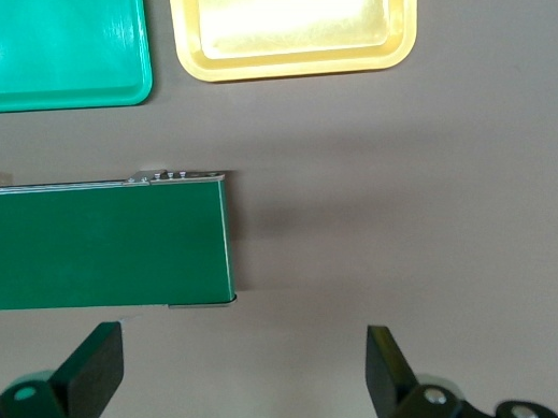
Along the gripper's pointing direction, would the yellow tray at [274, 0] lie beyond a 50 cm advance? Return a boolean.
False

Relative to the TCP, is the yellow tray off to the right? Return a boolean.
True

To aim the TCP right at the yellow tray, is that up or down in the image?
Up.

